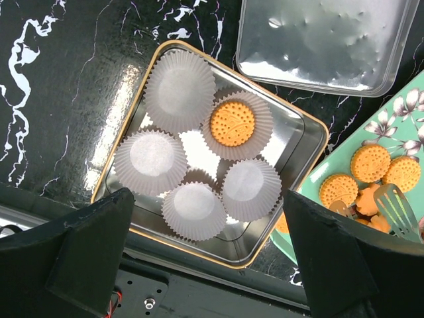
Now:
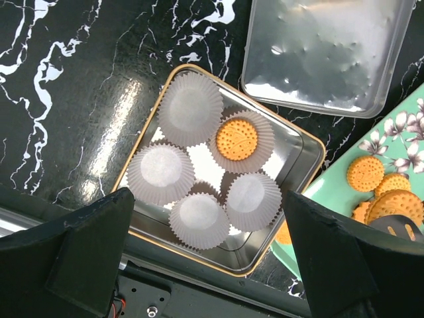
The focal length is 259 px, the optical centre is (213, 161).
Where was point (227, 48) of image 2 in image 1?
[219, 22]
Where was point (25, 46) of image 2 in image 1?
out of view
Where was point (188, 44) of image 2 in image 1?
[176, 18]
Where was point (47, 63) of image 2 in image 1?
[21, 44]
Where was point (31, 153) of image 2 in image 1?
[12, 143]
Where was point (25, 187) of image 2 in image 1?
[9, 180]
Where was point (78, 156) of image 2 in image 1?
[63, 146]
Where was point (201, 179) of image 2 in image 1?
[195, 167]
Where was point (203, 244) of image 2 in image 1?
[199, 235]
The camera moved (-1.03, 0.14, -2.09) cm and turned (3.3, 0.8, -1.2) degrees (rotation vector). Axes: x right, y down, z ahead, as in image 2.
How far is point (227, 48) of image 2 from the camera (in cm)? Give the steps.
Same point in image 1: (219, 22)
Lens distortion: small
With the camera's turn undone = (219, 22) rotated by (-3.3, -0.8, 1.2) degrees = (218, 41)
Shift in x = 218 - 227 = -9 px, too small to triangulate
Depth by eye ≈ 29.0 cm
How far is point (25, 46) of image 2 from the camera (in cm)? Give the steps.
Same point in image 1: out of view, so can't triangulate
Depth by eye ≈ 26.6 cm
